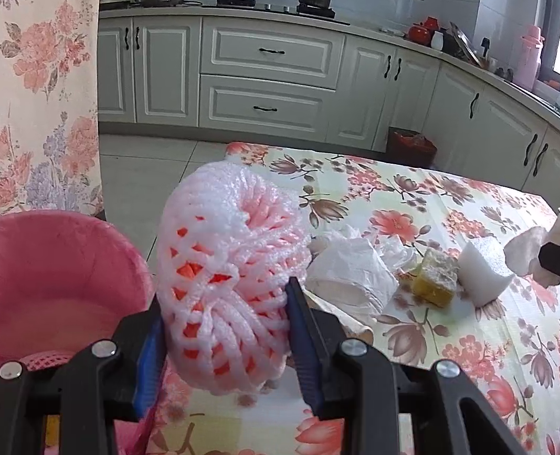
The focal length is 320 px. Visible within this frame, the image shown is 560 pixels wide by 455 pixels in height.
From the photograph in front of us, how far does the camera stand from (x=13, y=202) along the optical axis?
0.33m

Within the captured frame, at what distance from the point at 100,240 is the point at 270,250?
203 millimetres

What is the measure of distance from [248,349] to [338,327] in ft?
0.10

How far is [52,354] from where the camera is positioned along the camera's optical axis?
0.28 meters

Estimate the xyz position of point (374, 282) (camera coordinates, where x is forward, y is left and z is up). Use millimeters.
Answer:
(276, -84, -48)

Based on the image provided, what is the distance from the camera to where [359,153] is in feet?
6.14

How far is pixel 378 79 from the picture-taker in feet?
5.18

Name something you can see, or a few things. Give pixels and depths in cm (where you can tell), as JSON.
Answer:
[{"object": "table", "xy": [494, 367]}, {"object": "foam fruit net", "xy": [231, 262]}, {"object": "pink-lined bin", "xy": [21, 283], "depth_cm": 26.5}]

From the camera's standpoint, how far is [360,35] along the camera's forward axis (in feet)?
4.68

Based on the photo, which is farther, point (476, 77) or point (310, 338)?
point (476, 77)

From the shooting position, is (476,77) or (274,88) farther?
(274,88)

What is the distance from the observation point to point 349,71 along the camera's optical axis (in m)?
1.55

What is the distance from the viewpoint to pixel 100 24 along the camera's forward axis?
1.29m

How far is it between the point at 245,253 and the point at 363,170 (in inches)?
18.79

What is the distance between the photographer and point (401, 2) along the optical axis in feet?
5.60

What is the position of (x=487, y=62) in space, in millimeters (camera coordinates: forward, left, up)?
(1400, -1243, 897)

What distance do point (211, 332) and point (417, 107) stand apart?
192.6 cm

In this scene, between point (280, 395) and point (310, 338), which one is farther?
point (280, 395)
